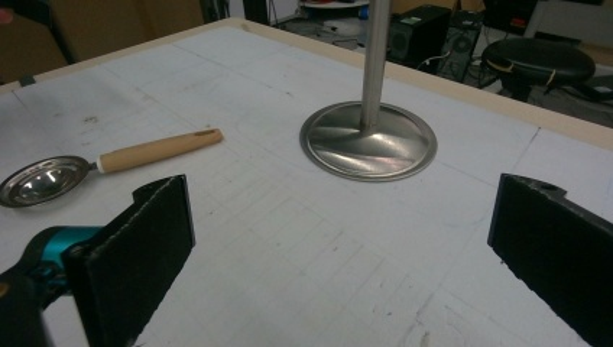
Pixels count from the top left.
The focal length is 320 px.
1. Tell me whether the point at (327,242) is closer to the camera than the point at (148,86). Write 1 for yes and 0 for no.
1
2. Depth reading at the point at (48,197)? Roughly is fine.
28 centimetres.
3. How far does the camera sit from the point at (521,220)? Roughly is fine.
8 centimetres.
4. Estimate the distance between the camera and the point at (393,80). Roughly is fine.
45 centimetres.
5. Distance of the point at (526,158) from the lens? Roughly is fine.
31 centimetres.
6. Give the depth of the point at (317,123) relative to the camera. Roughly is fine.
36 centimetres.
